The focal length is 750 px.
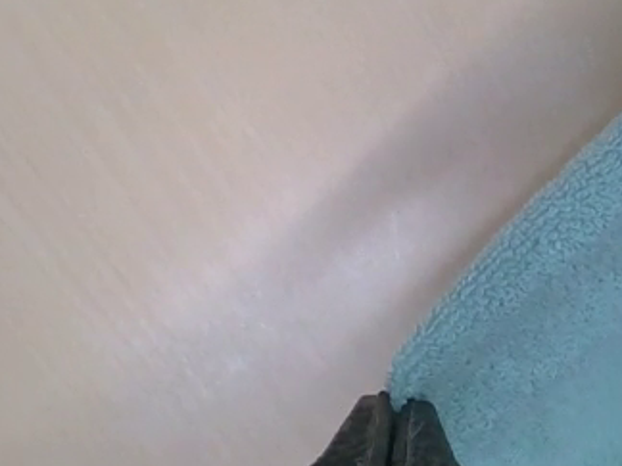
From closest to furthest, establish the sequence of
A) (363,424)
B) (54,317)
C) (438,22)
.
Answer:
1. (363,424)
2. (438,22)
3. (54,317)

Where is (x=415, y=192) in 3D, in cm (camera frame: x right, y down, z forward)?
(3.1, -1.2, 22.1)

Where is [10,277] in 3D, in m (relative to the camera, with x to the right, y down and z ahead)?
(-0.092, 0.015, 0.248)

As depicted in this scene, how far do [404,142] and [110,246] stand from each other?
95 millimetres

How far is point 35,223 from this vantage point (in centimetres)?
24.5

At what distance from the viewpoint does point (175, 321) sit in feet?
0.781

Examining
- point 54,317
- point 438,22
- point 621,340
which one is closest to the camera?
point 621,340

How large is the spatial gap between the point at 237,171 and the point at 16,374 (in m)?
0.097

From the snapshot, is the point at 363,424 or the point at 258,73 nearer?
the point at 363,424

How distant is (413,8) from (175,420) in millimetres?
143

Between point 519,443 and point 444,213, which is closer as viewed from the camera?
point 519,443

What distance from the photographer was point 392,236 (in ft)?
0.733

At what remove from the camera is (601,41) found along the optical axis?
0.209 m

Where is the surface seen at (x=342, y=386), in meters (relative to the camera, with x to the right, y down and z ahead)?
(0.010, 0.047, 0.229)

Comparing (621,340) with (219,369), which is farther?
(219,369)

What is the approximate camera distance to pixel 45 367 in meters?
0.247

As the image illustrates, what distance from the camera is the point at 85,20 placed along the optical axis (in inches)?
9.39

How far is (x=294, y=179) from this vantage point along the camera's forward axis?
22.8 centimetres

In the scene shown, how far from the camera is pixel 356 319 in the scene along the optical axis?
22.7 cm

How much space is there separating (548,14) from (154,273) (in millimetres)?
138

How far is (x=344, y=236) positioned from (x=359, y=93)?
42mm

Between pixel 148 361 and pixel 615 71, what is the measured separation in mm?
164

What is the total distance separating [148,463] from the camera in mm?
243
